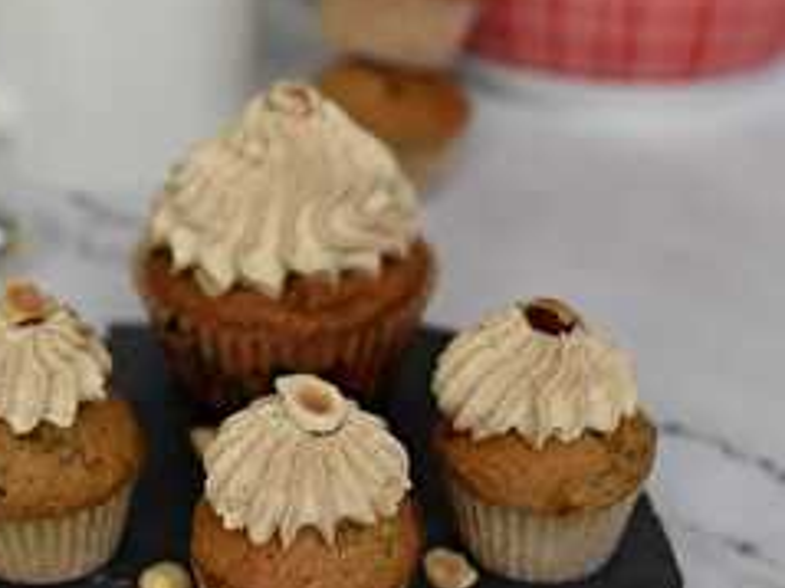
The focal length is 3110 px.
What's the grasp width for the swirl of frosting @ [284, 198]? Approximately 5.3 cm
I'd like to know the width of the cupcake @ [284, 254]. Approximately 6.7 cm
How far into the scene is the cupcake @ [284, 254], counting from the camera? Approximately 64.2 cm
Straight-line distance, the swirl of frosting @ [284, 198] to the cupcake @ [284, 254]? Approximately 1.2 cm
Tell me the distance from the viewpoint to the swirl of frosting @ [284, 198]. Approximately 64.2 cm
